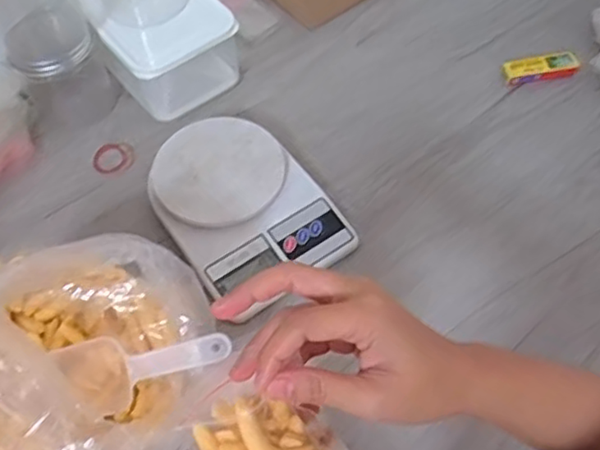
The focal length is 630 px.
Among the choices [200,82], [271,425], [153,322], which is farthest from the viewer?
[200,82]

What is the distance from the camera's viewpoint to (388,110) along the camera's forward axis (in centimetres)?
73.3

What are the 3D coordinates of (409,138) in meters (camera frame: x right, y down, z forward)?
(0.126, -0.099, 0.720)

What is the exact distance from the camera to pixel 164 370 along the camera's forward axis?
1.461 ft

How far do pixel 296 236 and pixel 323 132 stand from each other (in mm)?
174

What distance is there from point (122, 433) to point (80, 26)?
482mm

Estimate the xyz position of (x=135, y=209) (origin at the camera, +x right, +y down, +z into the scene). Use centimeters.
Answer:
(-18.0, -1.7, 68.5)

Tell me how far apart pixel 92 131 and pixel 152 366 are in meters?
0.374

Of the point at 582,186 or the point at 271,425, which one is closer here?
the point at 271,425

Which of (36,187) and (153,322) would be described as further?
(36,187)

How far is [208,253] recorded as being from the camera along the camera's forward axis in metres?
0.610

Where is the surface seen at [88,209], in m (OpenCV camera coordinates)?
(-0.231, -0.017, 0.685)

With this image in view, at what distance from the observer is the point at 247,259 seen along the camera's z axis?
604 mm

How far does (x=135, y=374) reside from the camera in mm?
443

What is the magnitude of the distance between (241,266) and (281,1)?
1.327 feet

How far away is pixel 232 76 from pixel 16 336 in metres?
0.450

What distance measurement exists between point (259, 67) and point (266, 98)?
0.171ft

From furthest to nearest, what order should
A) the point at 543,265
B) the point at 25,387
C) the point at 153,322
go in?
the point at 543,265 → the point at 153,322 → the point at 25,387

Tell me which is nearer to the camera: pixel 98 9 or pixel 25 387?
pixel 25 387

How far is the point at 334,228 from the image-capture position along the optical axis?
2.053 feet

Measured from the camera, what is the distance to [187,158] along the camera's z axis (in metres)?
0.659

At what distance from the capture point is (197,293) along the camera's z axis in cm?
48.7

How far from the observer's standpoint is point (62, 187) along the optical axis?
2.275 ft
